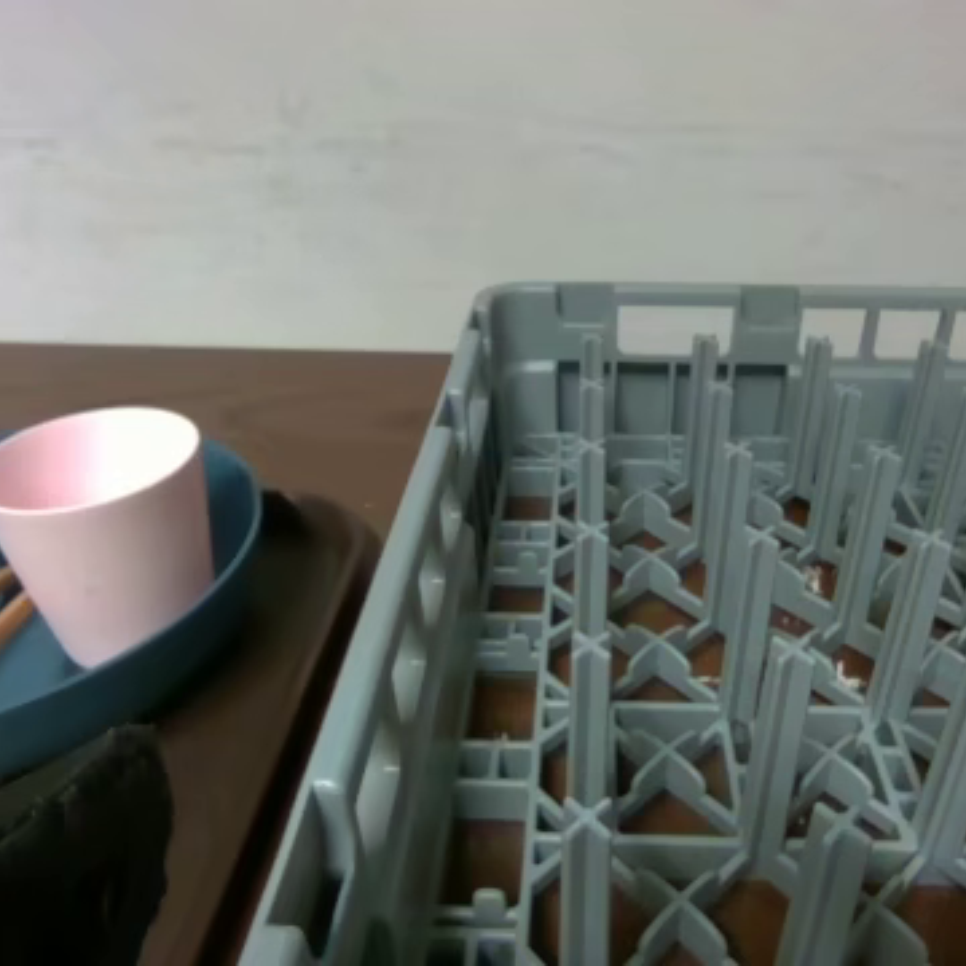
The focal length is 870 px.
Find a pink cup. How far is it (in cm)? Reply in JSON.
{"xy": [76, 460], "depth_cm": 33.1}
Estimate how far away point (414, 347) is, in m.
0.612
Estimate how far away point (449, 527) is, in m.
0.300
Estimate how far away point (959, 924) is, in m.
0.250
